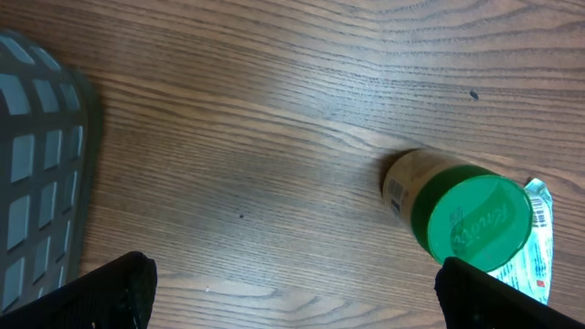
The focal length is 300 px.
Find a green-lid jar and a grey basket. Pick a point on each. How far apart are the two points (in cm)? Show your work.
Green-lid jar: at (463, 208), depth ≈ 17.5 cm
Grey basket: at (47, 94), depth ≈ 15.9 cm
Difference across the image ≈ 24.2 cm
Depth difference = 17.5 − 15.9 = 1.6 cm
Straight-line distance = √(difference across the image² + depth difference²) = √(24.2² + 1.6²) = 24.3 cm
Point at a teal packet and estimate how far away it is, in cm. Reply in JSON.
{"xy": [525, 273], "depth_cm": 25.0}
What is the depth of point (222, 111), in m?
0.237
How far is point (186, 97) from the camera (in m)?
0.234
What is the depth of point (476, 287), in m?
0.076
